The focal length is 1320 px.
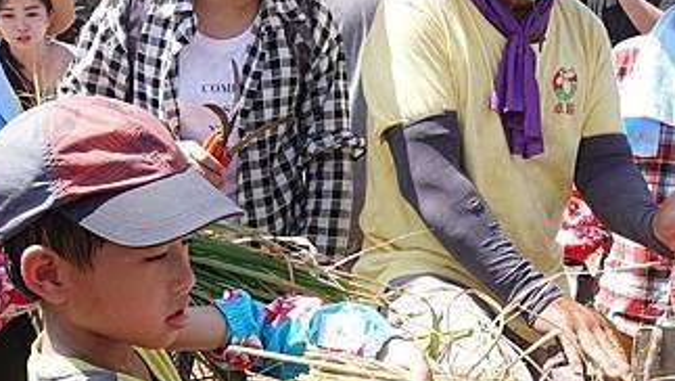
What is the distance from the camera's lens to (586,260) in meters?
3.44

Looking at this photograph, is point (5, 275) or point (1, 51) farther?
point (1, 51)

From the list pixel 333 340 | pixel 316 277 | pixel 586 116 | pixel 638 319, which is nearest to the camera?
pixel 333 340

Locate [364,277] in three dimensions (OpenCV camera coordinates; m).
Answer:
(0.05, 0.16, 2.39)

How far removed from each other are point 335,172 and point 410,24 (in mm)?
434

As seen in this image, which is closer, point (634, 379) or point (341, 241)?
point (634, 379)

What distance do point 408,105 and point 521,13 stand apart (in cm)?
34

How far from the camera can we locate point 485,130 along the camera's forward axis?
2440 mm

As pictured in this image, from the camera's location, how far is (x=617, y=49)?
3.65 m

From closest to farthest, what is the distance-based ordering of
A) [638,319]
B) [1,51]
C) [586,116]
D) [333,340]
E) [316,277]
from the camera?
[333,340] → [316,277] → [586,116] → [638,319] → [1,51]

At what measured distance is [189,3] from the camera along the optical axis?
276 centimetres

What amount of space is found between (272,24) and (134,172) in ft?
4.34

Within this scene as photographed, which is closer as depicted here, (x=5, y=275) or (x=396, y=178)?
(x=5, y=275)

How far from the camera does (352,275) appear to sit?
2.28 meters

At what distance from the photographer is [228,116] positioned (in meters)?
2.69

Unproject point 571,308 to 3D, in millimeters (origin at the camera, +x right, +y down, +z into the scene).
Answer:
(389, 196, 2190)

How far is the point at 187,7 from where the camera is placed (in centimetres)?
275

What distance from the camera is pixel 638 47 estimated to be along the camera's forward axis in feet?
11.5

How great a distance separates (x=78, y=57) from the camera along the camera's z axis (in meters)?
2.86

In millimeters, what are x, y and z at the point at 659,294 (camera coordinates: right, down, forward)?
(754, 242, 3083)

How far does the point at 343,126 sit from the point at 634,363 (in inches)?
39.4

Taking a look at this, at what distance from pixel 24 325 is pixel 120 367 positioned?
640 millimetres

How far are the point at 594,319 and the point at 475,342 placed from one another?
0.27 metres
